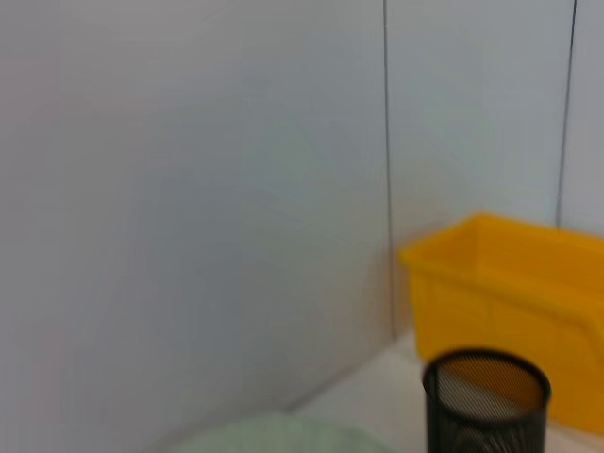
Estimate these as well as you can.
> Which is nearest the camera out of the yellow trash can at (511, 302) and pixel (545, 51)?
yellow trash can at (511, 302)
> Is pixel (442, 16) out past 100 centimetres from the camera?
No
